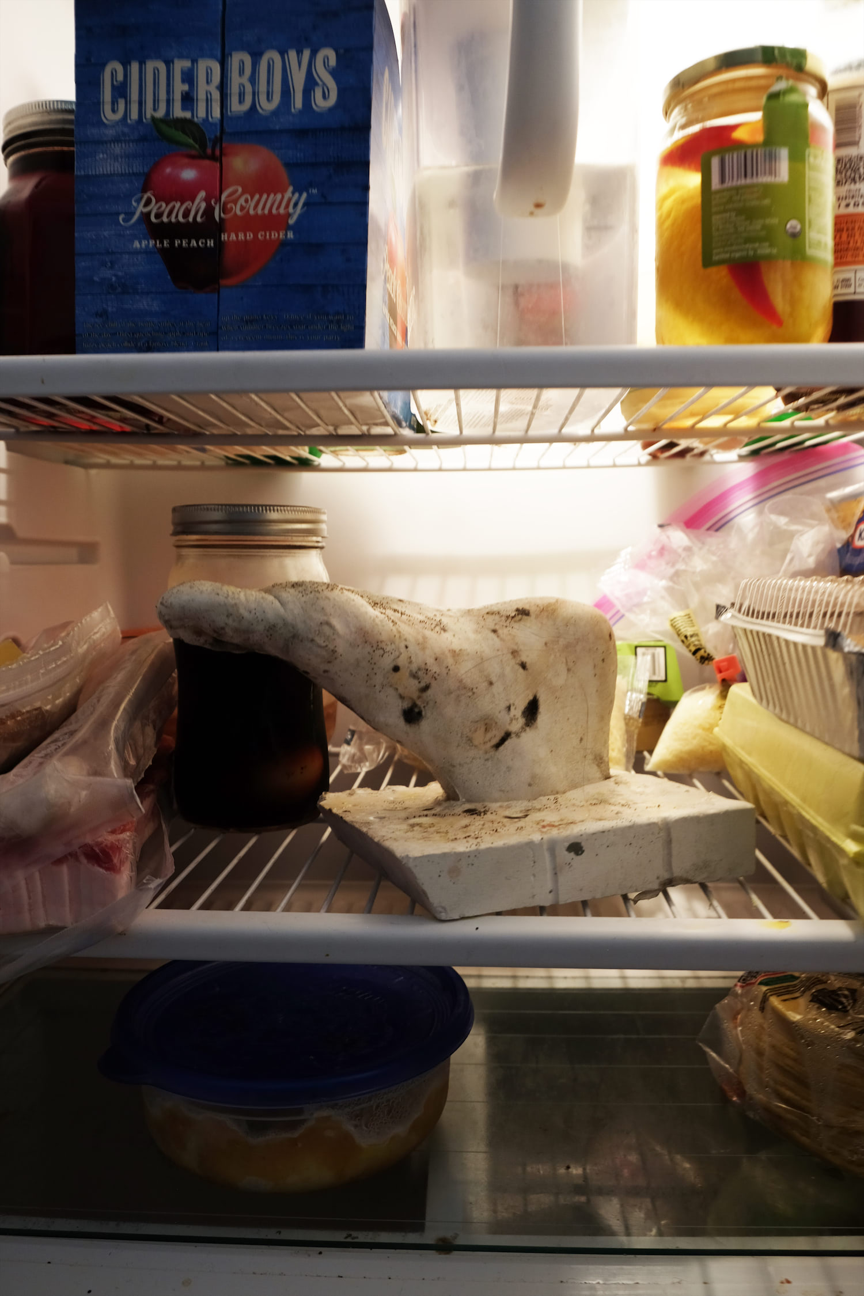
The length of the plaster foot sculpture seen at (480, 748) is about 286 mm.
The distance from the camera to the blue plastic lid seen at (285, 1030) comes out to 625 mm.
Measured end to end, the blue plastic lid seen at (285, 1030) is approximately 187 mm.
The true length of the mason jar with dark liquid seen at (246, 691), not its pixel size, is 165 mm.
